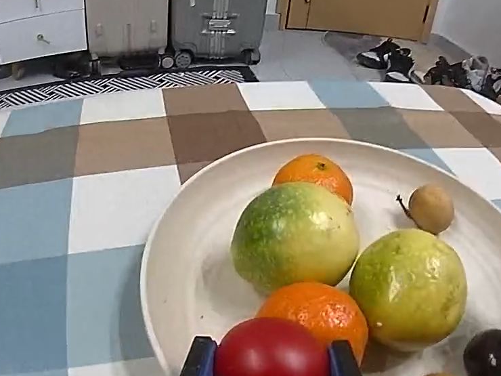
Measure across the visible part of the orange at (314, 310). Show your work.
Actual size ~ 4.1 cm
Endpoints: (274, 292), (368, 335)
Size in the image = sqrt((368 - 274)**2 + (335 - 292)**2) = 103 px
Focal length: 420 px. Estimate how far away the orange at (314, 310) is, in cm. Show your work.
Depth = focal length * actual size / size in the image = 420 * 4.1 / 103 = 16.7 cm
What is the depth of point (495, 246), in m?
0.242
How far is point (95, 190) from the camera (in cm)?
26.0
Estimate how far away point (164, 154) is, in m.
0.296
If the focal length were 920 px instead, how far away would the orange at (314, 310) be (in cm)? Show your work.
Depth = focal length * actual size / size in the image = 920 * 4.1 / 103 = 36.6 cm
